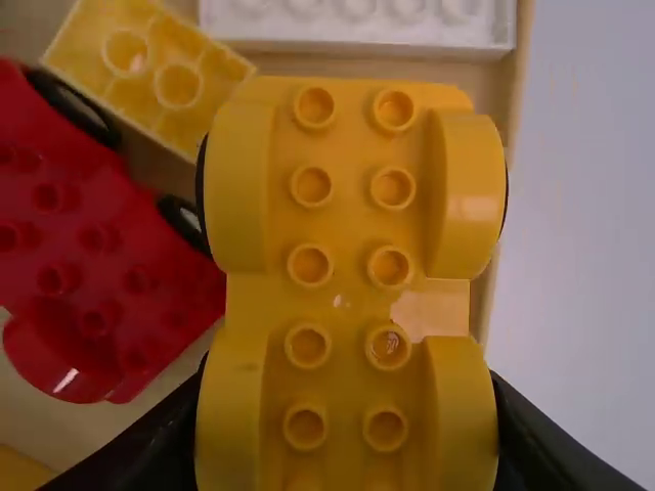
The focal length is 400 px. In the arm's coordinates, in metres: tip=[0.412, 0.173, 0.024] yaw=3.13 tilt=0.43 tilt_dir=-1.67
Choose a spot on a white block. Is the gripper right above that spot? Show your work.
White block: pixel (358, 25)
Going straight down, the gripper lands at: (338, 394)
Gap right in the picture ~ 0.008 m
Gap up in the picture ~ 0.104 m
Picture right, in the arm's axes = (cos(yaw), sin(yaw)) = (cos(3.13), sin(3.13)) = (-1.000, 0.012)
Picture up, in the arm's axes = (-sin(yaw), cos(yaw)) = (-0.012, -1.000)
Move = gap right * picture right + gap up * picture up = 0.008 * (-1.000, 0.012) + 0.104 * (-0.012, -1.000) = (-0.009, -0.104) m
New position = tip + move = (0.412, 0.173) + (-0.009, -0.104) = (0.403, 0.069) m
Length of the move = sqrt((-0.009)**2 + (-0.104)**2) = 0.104 m
Lined up (within 0.02 m)? 0.104 >= 0.02, so no
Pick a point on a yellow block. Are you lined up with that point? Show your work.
Yellow block: pixel (155, 72)
Going straight down, the gripper lands at: (338, 394)
Gap right in the picture ~ -0.050 m
Gap up in the picture ~ 0.083 m
Picture right, in the arm's axes = (cos(yaw), sin(yaw)) = (cos(3.13), sin(3.13)) = (-1.000, 0.012)
Picture up, in the arm's axes = (-sin(yaw), cos(yaw)) = (-0.012, -1.000)
Move = gap right * picture right + gap up * picture up = -0.050 * (-1.000, 0.012) + 0.083 * (-0.012, -1.000) = (0.049, -0.084) m
New position = tip + move = (0.412, 0.173) + (0.049, -0.084) = (0.461, 0.089) m
Length of the move = sqrt(0.049**2 + (-0.084)**2) = 0.097 m
Lined up (within 0.02 m)? 0.097 >= 0.02, so no
